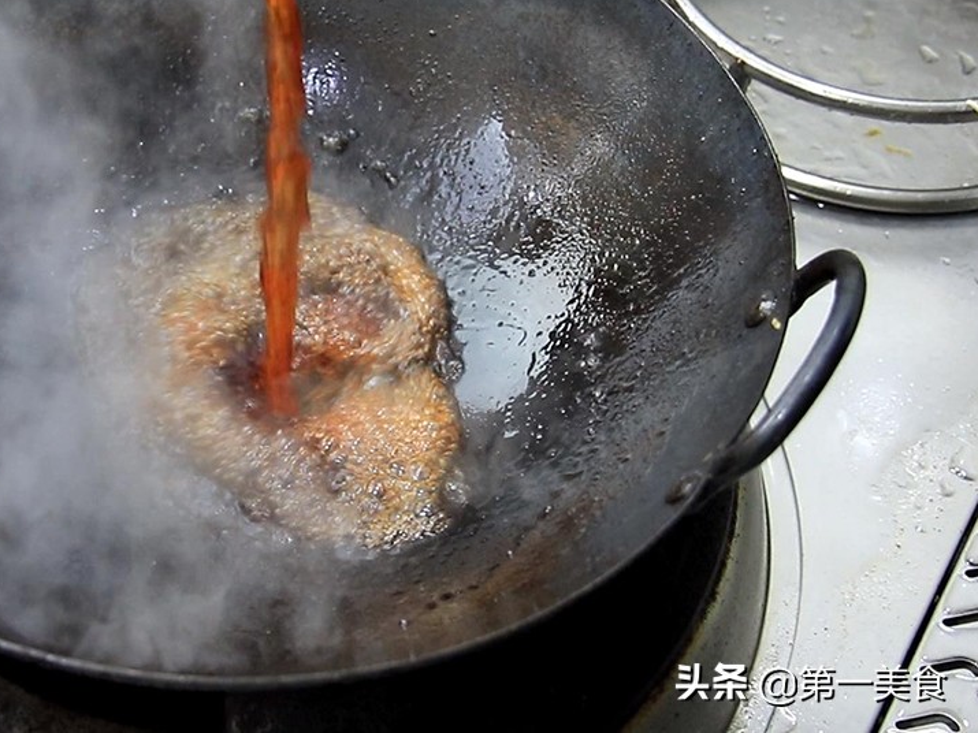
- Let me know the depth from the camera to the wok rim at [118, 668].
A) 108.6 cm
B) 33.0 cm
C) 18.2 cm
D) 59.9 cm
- D) 59.9 cm
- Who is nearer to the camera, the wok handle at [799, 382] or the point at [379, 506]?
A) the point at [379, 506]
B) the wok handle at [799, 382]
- B) the wok handle at [799, 382]
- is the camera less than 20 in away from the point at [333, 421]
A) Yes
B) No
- B) No
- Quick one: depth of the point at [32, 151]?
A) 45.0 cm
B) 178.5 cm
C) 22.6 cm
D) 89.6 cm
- D) 89.6 cm
